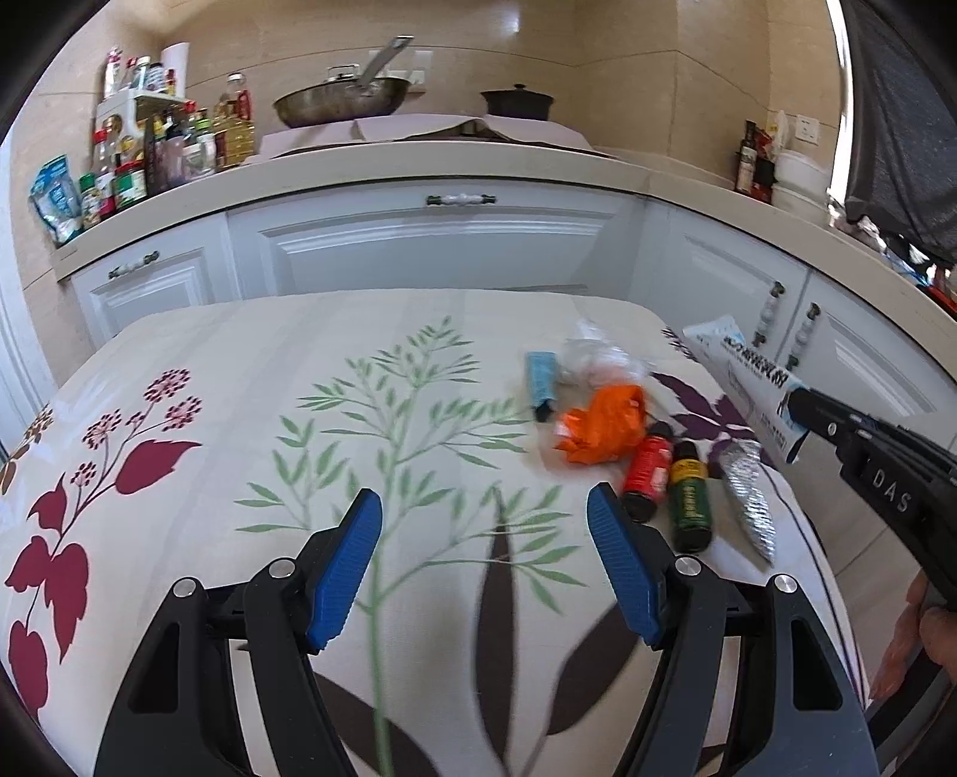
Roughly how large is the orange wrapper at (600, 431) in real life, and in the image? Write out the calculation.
Actual span: about 4.2 cm
Edge pixels: (600, 388), (600, 462)
Span in the image = 462 - 388 = 74 px
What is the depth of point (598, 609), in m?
0.137
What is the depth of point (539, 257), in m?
0.665
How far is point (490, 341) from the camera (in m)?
0.313
